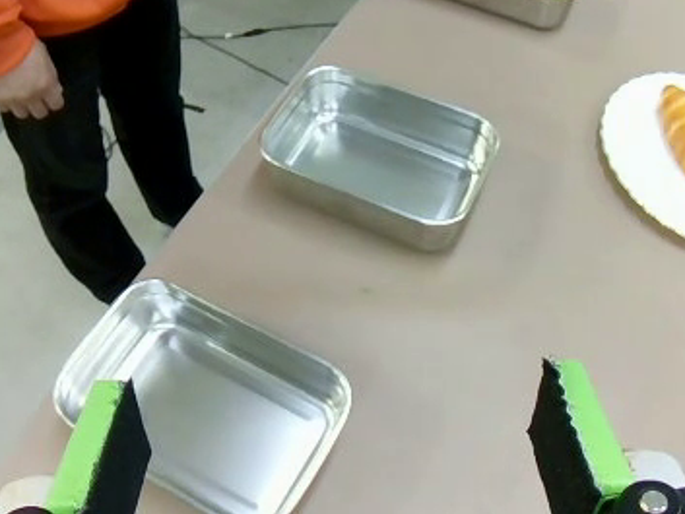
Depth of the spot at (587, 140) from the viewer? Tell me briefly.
The range from the camera to the spot at (587, 140) is 65.6 cm.
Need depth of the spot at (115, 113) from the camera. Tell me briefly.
The distance from the camera to the spot at (115, 113) is 115.3 cm.
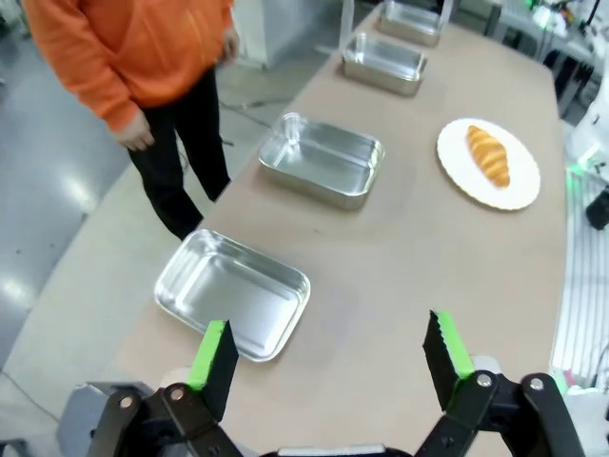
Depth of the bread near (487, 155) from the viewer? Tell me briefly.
The range from the camera to the bread near (487, 155) is 56.6 cm.
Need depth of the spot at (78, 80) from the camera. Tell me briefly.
The distance from the camera to the spot at (78, 80) is 52.0 cm.
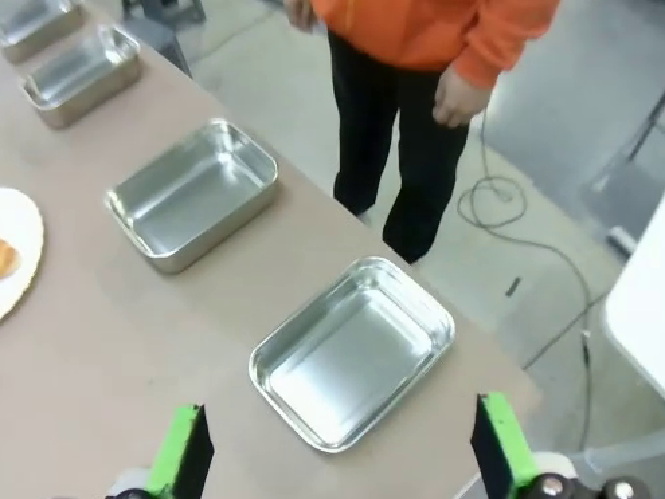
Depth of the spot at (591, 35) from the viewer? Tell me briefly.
The range from the camera to the spot at (591, 35) is 241.5 cm.
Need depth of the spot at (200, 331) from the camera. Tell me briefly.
The distance from the camera to the spot at (200, 331) is 49.9 cm.
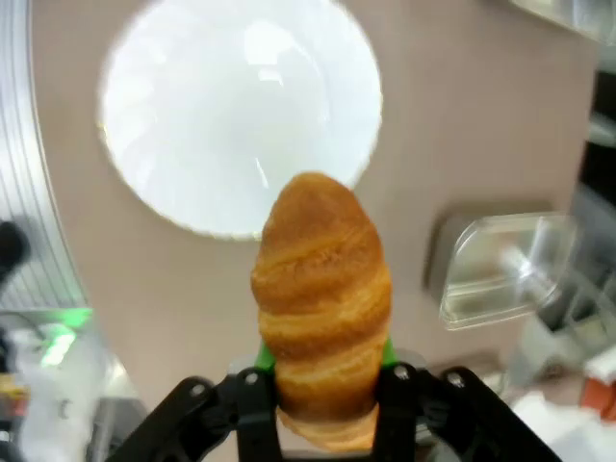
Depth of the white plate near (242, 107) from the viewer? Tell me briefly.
The range from the camera to the white plate near (242, 107) is 25.6 cm.
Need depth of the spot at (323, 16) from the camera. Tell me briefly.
The distance from the camera to the spot at (323, 16) is 22.3 cm.
